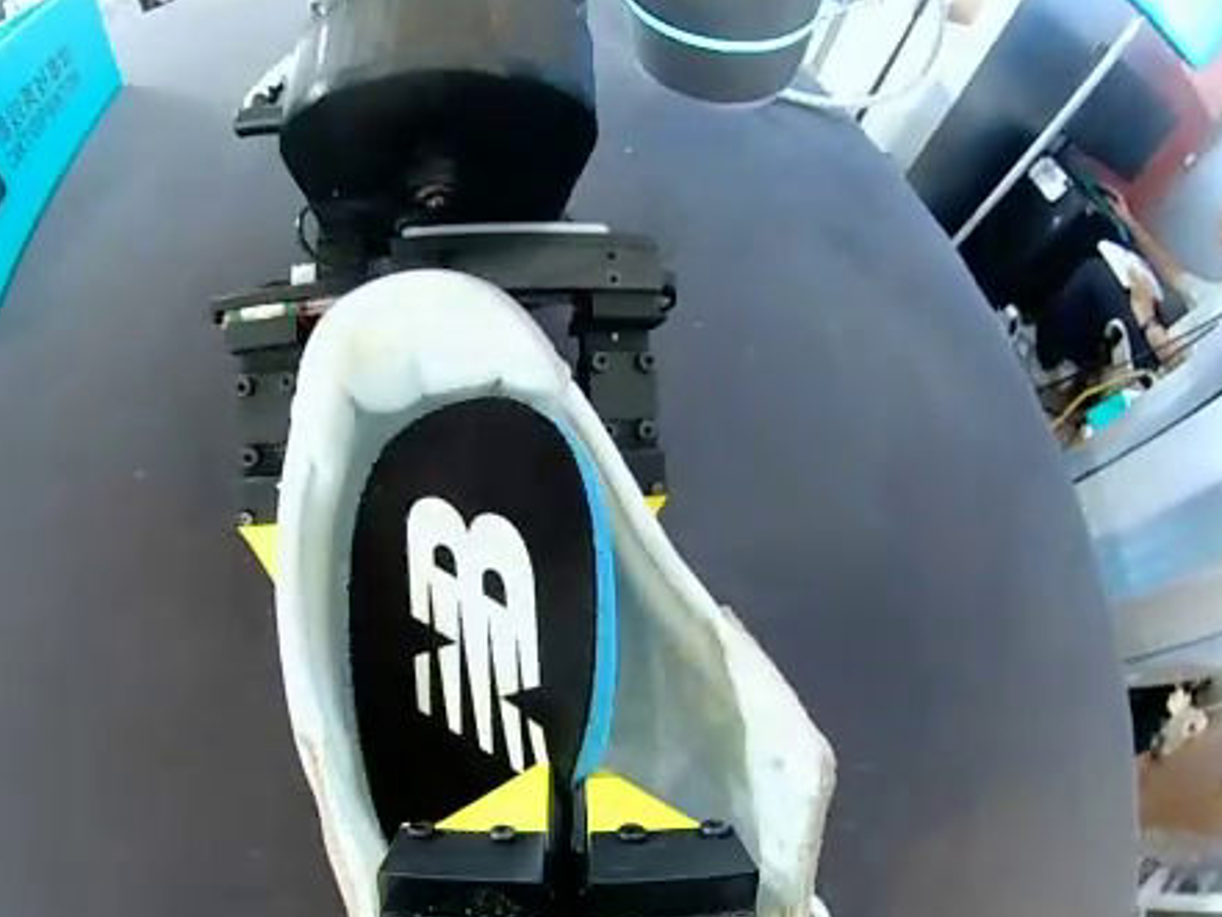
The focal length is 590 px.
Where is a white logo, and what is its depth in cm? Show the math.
Position in the image: (494, 633)
Opposite edges: (468, 528), (482, 749)
Apparent size = sqrt((482 - 468)^2 + (749 - 528)^2) = 221 px
True size ≈ 4.6 cm
Distance = focal length * true size / apparent size = 590 * 4.6 / 221 = 12.3 cm
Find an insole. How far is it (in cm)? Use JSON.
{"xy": [480, 558], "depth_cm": 11.9}
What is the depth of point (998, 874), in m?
0.191
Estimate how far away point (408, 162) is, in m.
0.102
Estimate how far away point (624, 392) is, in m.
0.164
